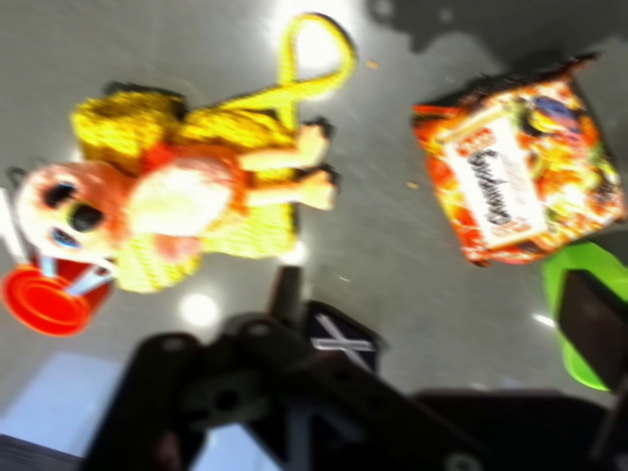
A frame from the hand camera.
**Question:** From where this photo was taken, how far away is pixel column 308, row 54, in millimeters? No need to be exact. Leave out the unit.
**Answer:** 385

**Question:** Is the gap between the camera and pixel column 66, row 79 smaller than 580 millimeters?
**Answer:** Yes.

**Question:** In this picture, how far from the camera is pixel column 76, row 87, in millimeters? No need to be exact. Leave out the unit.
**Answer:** 429

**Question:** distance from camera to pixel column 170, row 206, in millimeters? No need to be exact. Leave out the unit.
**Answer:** 371

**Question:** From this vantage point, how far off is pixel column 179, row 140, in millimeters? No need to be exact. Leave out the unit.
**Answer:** 410

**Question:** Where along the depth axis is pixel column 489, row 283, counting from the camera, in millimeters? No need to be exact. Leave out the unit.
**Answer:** 469

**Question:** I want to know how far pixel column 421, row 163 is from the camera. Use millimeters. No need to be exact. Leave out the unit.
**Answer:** 416

